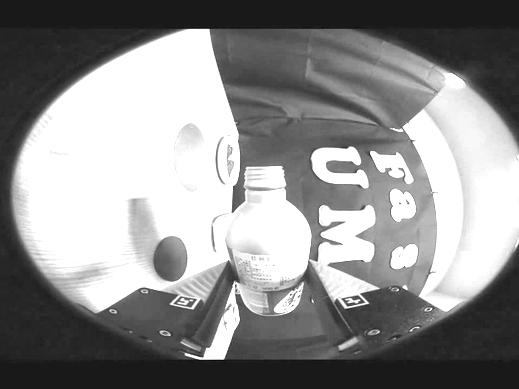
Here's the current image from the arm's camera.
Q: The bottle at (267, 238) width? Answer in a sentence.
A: The physical width of the bottle at (267, 238) comes out to 0.059 m.
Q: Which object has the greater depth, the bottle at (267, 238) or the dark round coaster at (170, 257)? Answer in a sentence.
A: Of the two, the bottle at (267, 238) and the dark round coaster at (170, 257), the farther is the dark round coaster.
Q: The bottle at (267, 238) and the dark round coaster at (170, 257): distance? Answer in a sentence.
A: Measured in 3D, the distance from the bottle at (267, 238) to the dark round coaster at (170, 257) is 0.239 m.
